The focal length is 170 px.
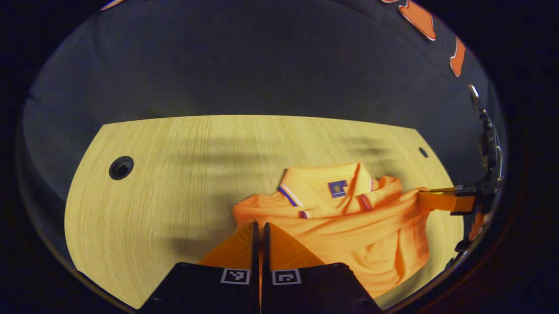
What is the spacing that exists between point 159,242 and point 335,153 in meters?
0.348

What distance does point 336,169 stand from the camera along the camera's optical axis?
11.16 inches

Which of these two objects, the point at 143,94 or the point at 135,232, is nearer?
the point at 135,232

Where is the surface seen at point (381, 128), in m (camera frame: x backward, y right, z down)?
(-0.459, 0.339, -0.105)

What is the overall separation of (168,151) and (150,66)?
0.182 meters

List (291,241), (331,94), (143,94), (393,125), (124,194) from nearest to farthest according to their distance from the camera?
1. (291,241)
2. (124,194)
3. (143,94)
4. (331,94)
5. (393,125)

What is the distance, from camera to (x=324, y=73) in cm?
26.4

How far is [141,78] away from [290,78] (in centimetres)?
27.8

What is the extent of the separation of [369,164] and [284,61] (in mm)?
289

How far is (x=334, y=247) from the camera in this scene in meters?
0.177

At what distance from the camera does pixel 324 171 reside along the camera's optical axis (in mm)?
275

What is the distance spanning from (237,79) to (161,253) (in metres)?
0.327

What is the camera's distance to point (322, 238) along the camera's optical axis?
0.183 m

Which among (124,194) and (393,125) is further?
(393,125)

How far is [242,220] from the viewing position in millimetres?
185

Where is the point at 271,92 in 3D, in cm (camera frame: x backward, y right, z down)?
(-29.2, -1.2, -14.2)

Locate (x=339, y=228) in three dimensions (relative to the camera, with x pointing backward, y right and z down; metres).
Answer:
(-0.195, 0.086, 0.110)

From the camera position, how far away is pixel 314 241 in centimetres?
17.9

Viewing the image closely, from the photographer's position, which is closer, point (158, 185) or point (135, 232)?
point (135, 232)

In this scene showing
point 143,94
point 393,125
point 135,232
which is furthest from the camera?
point 393,125

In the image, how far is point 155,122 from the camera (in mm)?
285

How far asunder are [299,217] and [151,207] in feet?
0.689

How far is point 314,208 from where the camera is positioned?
0.700 feet
